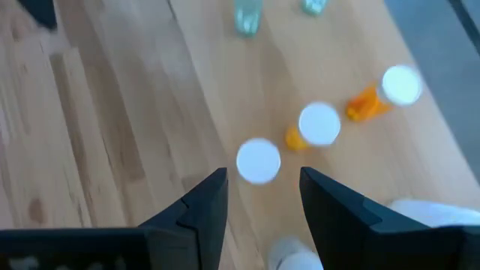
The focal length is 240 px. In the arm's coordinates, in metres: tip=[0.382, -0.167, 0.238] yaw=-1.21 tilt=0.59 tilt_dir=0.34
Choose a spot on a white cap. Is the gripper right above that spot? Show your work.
White cap: at (259, 154)
Where the gripper would land: (261, 179)
Error right in the picture ≈ -0.001 m
Error up in the picture ≈ 0.014 m
Picture right, in the arm's axes = (cos(yaw), sin(yaw)) = (cos(-1.21), sin(-1.21)) = (0.353, -0.936)
Picture up, in the arm's axes = (-sin(yaw), cos(yaw)) = (0.936, 0.353)
Move = error right · picture right + error up · picture up = -0.001 · (0.353, -0.936) + 0.014 · (0.936, 0.353) = (0.013, 0.006) m
New position = tip + move = (0.382, -0.167) + (0.013, 0.006) = (0.395, -0.161) m
Distance to move = √(0.013² + 0.006²) = 0.014 m
Lined up (within 0.02 m)? 0.014 < 0.02, so yes
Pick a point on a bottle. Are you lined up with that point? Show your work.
Bottle: at (392, 93)
Where the gripper would land: (261, 179)
Error right in the picture ≈ 0.085 m
Error up in the picture ≈ 0.055 m
Picture right, in the arm's axes = (cos(yaw), sin(yaw)) = (cos(-1.21), sin(-1.21)) = (0.353, -0.936)
Picture up, in the arm's axes = (-sin(yaw), cos(yaw)) = (0.936, 0.353)
Move = error right · picture right + error up · picture up = 0.085 · (0.353, -0.936) + 0.055 · (0.936, 0.353) = (0.081, -0.060) m
New position = tip + move = (0.382, -0.167) + (0.081, -0.060) = (0.463, -0.227) m
Distance to move = √(0.081² + (-0.060)²) = 0.101 m
Lined up (within 0.02 m)? 0.101 ≥ 0.02, so no
